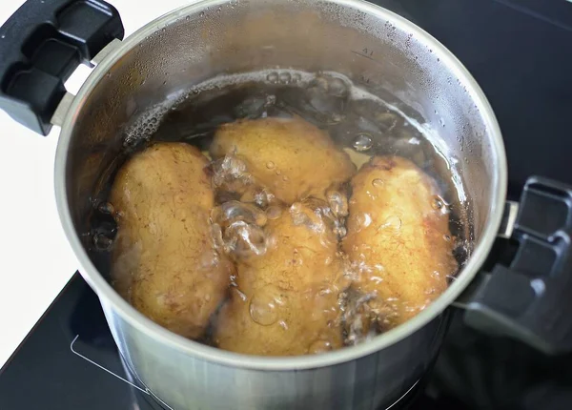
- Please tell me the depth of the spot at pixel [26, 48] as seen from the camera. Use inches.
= 17.0
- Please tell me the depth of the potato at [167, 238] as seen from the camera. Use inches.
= 18.2
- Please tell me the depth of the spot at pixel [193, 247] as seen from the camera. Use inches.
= 18.2
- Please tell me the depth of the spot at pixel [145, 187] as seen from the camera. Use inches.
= 18.9
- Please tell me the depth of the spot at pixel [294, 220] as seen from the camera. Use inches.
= 18.7
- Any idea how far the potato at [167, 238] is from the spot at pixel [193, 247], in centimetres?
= 1.3
